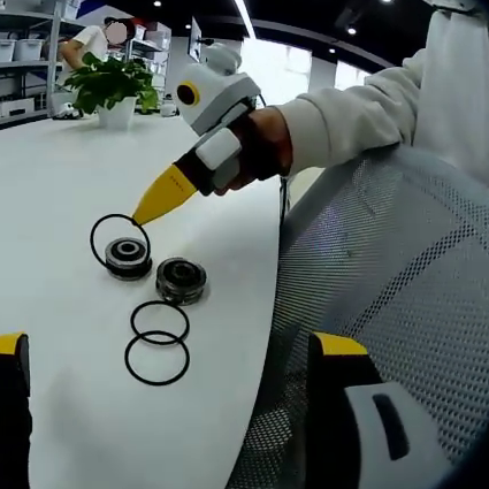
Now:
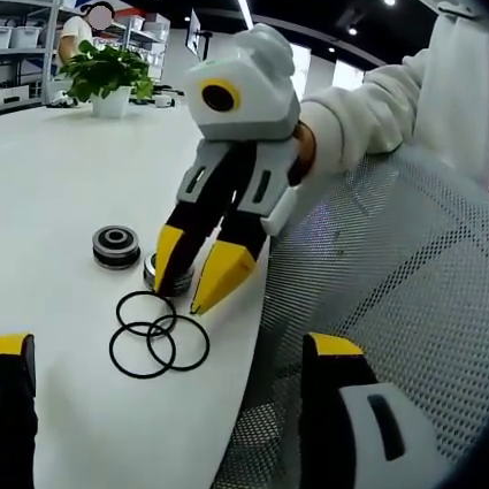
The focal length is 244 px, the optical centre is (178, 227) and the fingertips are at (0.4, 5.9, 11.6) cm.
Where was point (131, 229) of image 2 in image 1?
[142, 241]
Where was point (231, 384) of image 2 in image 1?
[244, 389]
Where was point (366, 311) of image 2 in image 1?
[374, 312]
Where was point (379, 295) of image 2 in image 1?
[386, 296]
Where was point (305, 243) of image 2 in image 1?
[315, 245]
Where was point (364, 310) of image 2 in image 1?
[372, 311]
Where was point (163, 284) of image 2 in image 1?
[176, 294]
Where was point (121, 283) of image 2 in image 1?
[134, 294]
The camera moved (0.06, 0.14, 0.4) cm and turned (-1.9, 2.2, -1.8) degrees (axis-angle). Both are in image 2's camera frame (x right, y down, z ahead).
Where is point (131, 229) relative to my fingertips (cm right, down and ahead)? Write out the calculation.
Match in image 1: (142, 241)
Lens distortion: small
Without the rotation = (142, 241) rotated by (1.9, -2.2, 1.8) degrees = (132, 232)
Disparity in y = 232 - 229 = 3 px, too small to triangulate
Depth: about 22.4 cm
Right of the camera = (x - centre x) * depth / focal length = (131 - 178) * 22.4 / 244 = -4.3 cm
Down from the camera = (y - centre y) * depth / focal length = (229 - 227) * 22.4 / 244 = 0.2 cm
From the fingertips = (right, down, depth) - fingertips = (-4.3, 0.2, 22.4) - (0.4, 5.9, 11.6) = (-4.7, -5.7, 10.8) cm
Would the fingertips close on that exact spot? no
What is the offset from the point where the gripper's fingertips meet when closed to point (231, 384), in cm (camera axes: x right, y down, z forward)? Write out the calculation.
Match in image 1: (244, 389)
Lens distortion: too large to triangulate
Depth: about 13.2 cm
Right of the camera: about 3.5 cm
Down from the camera: about 10.3 cm
From the fingertips = (right, down, depth) - fingertips = (3.5, 10.3, 13.2) - (0.4, 5.9, 11.6) = (3.1, 4.4, 1.6) cm
Would the fingertips close on that exact spot? no
